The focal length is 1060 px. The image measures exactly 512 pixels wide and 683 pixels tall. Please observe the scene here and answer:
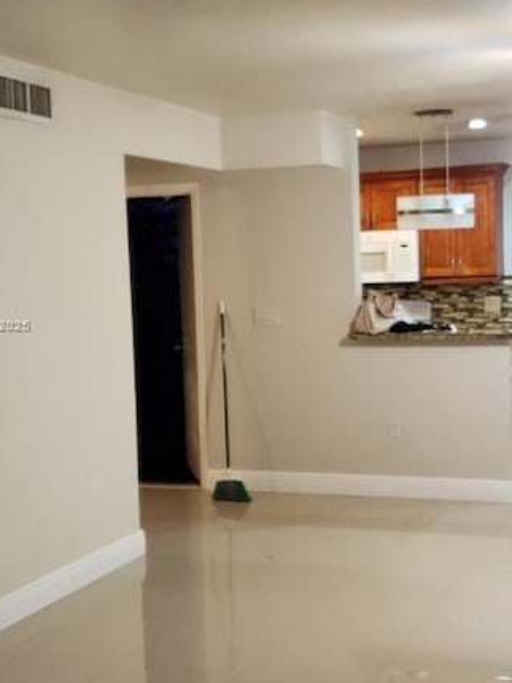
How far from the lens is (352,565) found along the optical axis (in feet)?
16.7

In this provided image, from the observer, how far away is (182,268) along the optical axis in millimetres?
7178

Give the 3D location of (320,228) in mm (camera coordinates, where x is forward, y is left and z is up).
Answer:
(6638, -406, 709)

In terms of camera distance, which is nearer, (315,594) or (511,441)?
(315,594)

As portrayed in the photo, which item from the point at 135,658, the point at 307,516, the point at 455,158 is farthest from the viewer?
the point at 455,158

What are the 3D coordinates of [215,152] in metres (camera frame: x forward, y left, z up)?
(6.46, 0.24, 1.15)

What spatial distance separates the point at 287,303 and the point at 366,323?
55 cm

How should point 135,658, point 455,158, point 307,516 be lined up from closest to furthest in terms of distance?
1. point 135,658
2. point 307,516
3. point 455,158

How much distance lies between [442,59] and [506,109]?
5.65ft

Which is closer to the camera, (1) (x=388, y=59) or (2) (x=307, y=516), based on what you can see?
(1) (x=388, y=59)

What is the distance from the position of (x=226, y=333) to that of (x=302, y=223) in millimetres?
886

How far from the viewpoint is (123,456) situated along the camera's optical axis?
5.31 meters

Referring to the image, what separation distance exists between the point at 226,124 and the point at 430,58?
2.08 meters

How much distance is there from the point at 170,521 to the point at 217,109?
2.37 metres

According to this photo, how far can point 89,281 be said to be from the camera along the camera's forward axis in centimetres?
506

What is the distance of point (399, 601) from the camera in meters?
4.51

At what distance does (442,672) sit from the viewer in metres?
3.70

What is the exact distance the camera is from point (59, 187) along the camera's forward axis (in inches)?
190

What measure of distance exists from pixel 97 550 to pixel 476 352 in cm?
260

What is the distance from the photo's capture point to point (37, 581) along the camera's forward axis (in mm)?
4640

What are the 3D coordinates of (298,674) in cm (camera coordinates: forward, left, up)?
(376, -15, -117)

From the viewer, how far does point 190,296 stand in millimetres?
7130

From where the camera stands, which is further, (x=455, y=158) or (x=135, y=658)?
(x=455, y=158)
